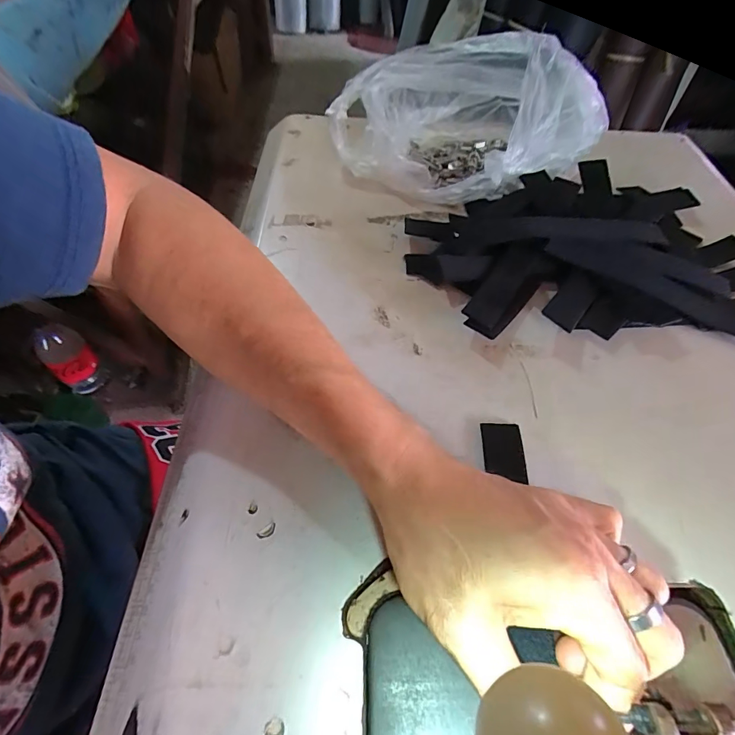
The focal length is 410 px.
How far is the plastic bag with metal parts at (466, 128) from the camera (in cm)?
37.5
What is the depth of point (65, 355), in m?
0.938
